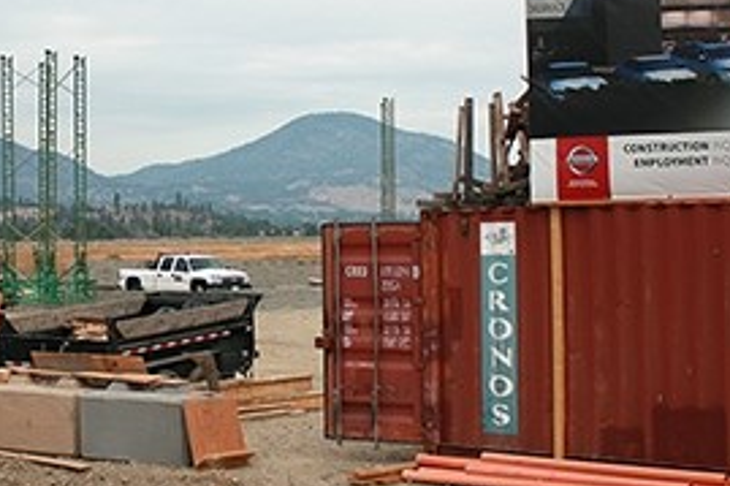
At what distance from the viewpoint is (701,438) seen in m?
12.4

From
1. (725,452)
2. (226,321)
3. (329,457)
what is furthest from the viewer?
(226,321)

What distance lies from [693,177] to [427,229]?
232 centimetres

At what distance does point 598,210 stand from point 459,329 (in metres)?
1.67

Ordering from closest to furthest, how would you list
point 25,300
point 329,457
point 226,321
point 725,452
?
point 725,452 → point 329,457 → point 226,321 → point 25,300

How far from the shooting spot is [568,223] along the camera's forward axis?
1300 cm

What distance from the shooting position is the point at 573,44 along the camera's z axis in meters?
13.5

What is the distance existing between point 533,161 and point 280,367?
46.3 feet

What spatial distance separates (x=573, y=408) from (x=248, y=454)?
3.07 m

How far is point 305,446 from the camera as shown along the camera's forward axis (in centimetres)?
1516

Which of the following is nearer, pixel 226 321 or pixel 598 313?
pixel 598 313

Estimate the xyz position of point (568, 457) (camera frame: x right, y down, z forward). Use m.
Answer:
(1.70, 1.80, 12.98)

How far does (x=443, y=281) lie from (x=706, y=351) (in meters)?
2.44

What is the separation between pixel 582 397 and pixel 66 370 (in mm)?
6196

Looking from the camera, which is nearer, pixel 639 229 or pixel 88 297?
pixel 639 229

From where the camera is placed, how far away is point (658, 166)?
43.6 feet

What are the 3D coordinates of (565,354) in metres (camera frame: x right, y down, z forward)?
(1.68, 0.93, 12.97)

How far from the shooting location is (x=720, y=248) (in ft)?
40.5

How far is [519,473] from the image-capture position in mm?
12565

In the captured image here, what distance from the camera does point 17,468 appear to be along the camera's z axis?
45.4 ft

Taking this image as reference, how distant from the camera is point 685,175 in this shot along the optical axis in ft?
43.5

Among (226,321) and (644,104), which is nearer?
(644,104)

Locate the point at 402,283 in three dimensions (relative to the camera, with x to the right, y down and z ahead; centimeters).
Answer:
(34, 37, 1413)
